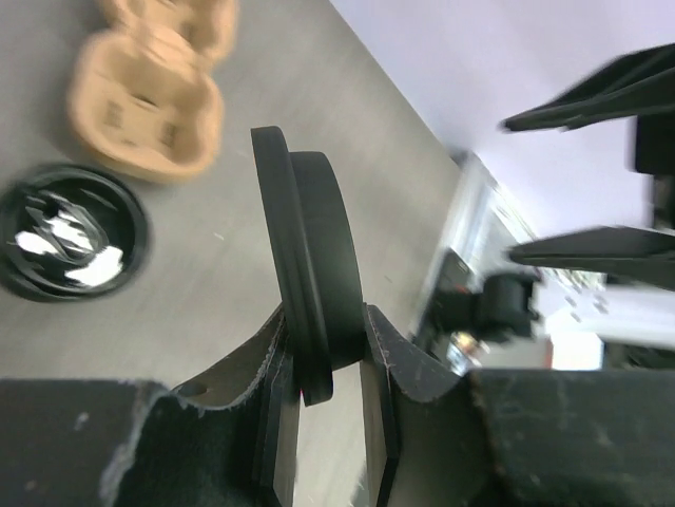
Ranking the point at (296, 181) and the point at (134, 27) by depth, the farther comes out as the point at (134, 27).
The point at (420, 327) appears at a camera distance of fifty-eight centimetres.
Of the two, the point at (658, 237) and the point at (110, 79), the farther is the point at (110, 79).
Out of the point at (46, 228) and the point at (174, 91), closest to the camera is the point at (46, 228).
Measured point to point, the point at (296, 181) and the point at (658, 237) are eighteen centimetres apart.
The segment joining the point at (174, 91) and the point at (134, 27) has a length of five centimetres.
